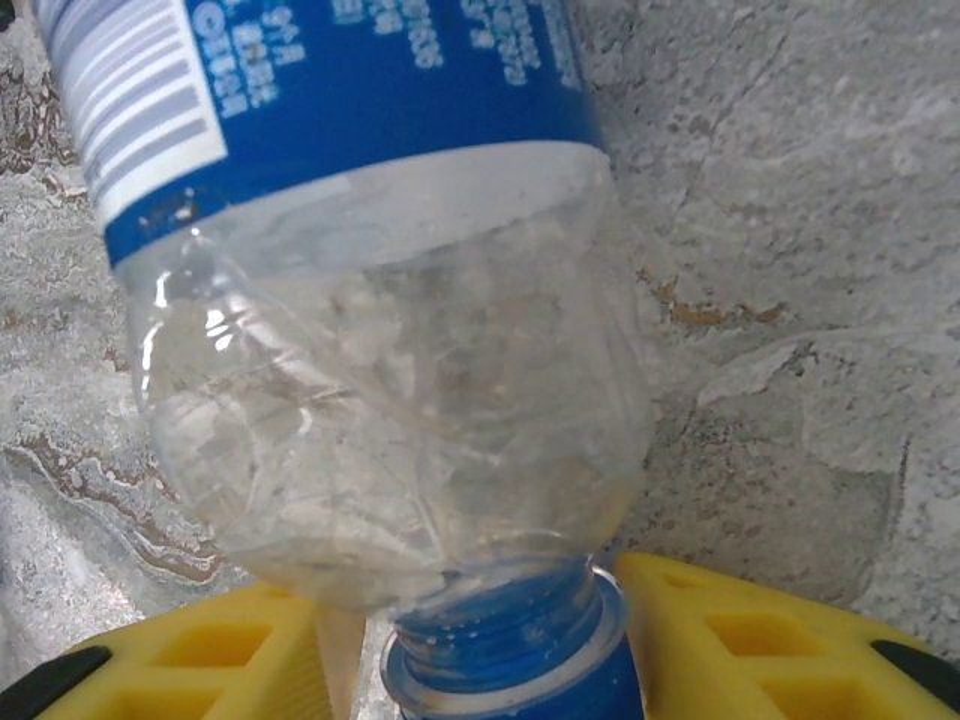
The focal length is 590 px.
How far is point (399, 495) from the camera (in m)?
0.06
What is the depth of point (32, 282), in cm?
15.9
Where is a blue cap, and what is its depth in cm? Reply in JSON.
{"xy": [512, 683], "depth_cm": 7.3}
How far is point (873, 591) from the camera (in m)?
0.08
